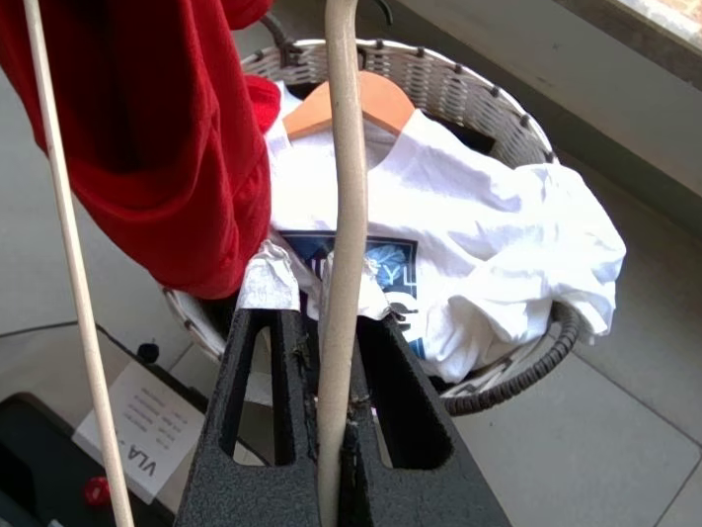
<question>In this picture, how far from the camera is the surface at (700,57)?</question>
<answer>72.1 centimetres</answer>
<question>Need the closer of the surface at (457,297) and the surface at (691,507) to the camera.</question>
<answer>The surface at (457,297)</answer>
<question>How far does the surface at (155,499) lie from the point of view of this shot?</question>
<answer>57.5 centimetres</answer>
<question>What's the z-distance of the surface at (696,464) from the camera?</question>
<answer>86.9 centimetres</answer>
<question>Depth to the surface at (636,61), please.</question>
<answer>77.8 centimetres</answer>
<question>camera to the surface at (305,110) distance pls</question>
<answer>60.7 centimetres</answer>
